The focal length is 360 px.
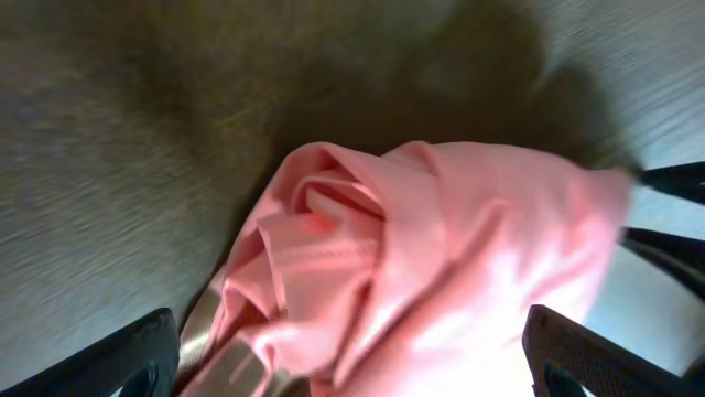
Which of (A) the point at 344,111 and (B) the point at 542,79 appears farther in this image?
(B) the point at 542,79

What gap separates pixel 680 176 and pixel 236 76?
23.7cm

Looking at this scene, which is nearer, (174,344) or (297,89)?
(174,344)

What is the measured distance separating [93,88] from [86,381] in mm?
81

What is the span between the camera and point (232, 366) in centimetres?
13.5

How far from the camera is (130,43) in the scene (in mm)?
103

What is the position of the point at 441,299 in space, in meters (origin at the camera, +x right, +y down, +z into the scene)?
(0.027, 0.032, 0.113)

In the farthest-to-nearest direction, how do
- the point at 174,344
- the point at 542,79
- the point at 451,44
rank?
1. the point at 542,79
2. the point at 451,44
3. the point at 174,344

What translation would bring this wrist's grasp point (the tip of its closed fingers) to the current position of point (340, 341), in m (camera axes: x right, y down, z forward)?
(-0.003, 0.013, 0.021)

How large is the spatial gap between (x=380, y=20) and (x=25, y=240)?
0.14 m

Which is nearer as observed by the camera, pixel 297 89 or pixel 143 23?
pixel 143 23

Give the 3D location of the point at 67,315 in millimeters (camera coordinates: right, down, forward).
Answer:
(-99, 40, 123)

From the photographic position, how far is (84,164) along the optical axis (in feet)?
0.36

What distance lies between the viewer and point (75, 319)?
12.4 cm

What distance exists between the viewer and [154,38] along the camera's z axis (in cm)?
10.5

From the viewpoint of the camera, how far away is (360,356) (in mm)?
116

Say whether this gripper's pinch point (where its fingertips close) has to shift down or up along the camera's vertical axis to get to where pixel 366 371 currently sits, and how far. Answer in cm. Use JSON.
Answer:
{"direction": "down", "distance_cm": 2.3}

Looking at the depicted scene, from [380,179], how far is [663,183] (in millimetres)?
204

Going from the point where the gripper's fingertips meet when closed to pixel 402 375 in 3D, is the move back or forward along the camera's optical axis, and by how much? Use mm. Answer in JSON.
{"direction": "forward", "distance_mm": 20}

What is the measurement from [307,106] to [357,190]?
39 mm

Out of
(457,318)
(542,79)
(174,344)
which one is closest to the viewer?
(174,344)

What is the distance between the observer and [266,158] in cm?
12.9

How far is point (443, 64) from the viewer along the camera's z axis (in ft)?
0.47

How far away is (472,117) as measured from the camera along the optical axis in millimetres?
157

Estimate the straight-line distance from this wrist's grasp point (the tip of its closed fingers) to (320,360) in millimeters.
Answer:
34

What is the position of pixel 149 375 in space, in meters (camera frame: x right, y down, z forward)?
(-0.048, 0.041, 0.083)

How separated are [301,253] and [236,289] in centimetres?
3.4
